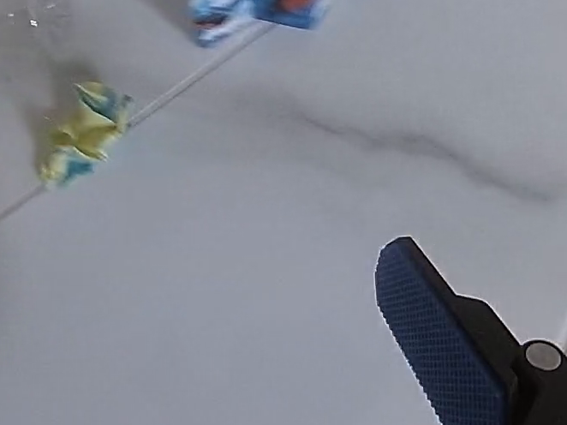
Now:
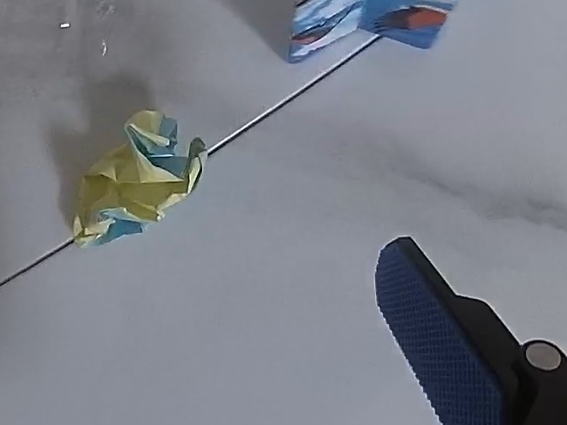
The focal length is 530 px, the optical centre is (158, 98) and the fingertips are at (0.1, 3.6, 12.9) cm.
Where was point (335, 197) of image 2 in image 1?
[239, 140]
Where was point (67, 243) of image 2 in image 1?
[36, 189]
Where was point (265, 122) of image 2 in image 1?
[186, 91]
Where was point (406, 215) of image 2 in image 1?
[299, 153]
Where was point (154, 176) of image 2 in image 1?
[94, 121]
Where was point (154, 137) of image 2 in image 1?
[96, 96]
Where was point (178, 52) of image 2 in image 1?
[116, 42]
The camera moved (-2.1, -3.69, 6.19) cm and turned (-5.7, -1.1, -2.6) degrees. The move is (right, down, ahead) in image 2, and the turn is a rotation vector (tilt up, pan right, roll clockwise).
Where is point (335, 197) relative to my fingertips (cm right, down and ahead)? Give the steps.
In image 1: (239, 140)
Lens distortion: small
With the camera's turn undone = (239, 140) rotated by (5.7, 1.1, 2.6) degrees = (248, 91)
Parallax in y = 91 - 197 = -106 px
Pixels from centre = 91 - 98 = -7 px
Depth = (focal length * move down - pixels from centre * move ahead) / parallax = (530 * (-3.69) - (-7) * 6.19) / (-106) = (-1955.7 - (-43.33)) / (-106) = -1912.37 / (-106) = 18.0 cm
Right of the camera: about 6.4 cm
Down from the camera: about 3.6 cm
From the fingertips = (right, down, depth) - fingertips = (6.4, 3.6, 18.0) - (0.1, 3.6, 12.9) = (6.3, 0.0, 5.1) cm
Between the fingers? no
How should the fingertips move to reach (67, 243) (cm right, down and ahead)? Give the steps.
In image 1: (36, 189)
Lens distortion: small
With the camera's turn undone = (36, 189) rotated by (5.7, 1.1, 2.6) degrees = (45, 130)
Parallax in y = 130 - 243 = -113 px
Pixels from centre = 130 - 98 = 32 px
Depth = (focal length * move down - pixels from centre * move ahead) / parallax = (530 * (-3.69) - 32 * 6.19) / (-113) = (-1955.7 - 198.08) / (-113) = -2153.78 / (-113) = 19.1 cm
Right of the camera: about -3.4 cm
Down from the camera: about 5.4 cm
From the fingertips = (right, down, depth) - fingertips = (-3.4, 5.4, 19.1) - (0.1, 3.6, 12.9) = (-3.5, 1.8, 6.2) cm
Between the fingers? no
